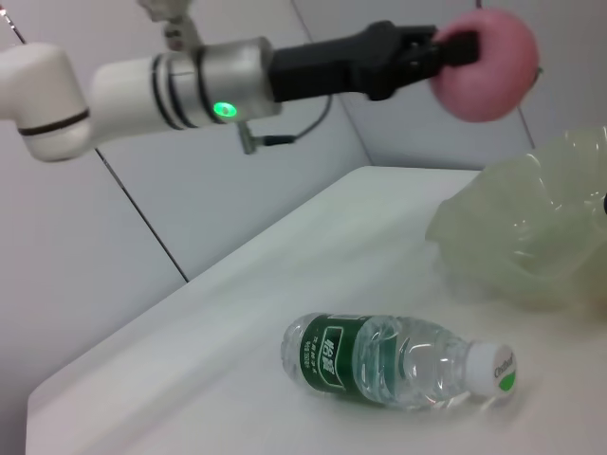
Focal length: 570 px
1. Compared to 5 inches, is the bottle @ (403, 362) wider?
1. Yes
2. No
2. No
